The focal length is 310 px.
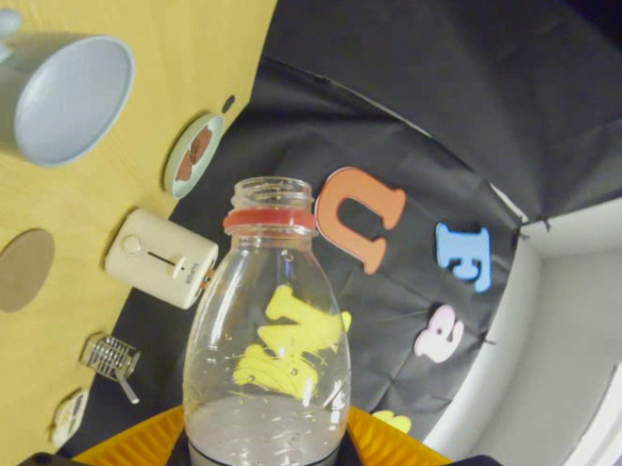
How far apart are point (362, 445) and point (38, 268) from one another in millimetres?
352

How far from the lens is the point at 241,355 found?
83 millimetres

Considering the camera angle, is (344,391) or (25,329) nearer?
(344,391)

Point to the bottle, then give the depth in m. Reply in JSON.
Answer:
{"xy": [265, 374], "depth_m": 0.082}

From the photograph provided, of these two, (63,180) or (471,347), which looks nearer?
(63,180)

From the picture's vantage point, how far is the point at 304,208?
106mm

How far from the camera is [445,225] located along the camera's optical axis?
1154 mm

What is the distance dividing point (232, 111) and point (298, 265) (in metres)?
0.763

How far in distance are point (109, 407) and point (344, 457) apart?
0.950 m

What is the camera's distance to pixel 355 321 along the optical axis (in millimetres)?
971

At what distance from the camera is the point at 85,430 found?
0.578 metres

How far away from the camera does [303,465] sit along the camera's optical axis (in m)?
0.072

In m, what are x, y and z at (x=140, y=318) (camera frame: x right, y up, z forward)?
(-0.452, -0.249, 0.702)

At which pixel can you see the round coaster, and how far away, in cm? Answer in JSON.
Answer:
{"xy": [21, 269], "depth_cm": 20.4}

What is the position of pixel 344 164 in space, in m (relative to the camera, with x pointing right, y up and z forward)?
(0.114, 0.257, 0.986)

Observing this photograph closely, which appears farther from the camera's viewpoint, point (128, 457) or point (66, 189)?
point (66, 189)

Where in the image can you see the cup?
(48, 102)

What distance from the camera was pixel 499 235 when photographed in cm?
129.2

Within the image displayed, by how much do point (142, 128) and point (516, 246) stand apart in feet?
5.370

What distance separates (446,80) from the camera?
0.815m
